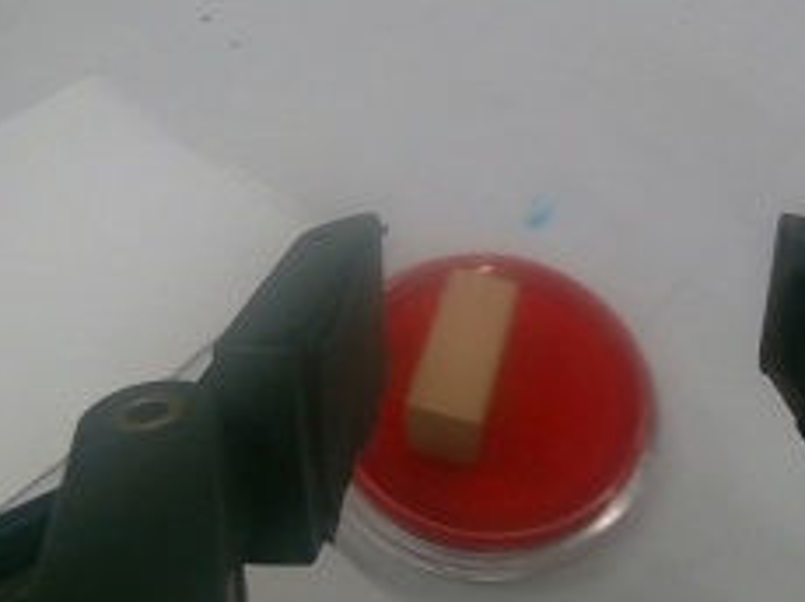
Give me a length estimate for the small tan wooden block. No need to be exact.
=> 39 mm
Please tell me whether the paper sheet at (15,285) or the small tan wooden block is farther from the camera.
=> the paper sheet
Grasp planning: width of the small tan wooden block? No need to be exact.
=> 16 mm
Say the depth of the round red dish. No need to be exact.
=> 171 mm
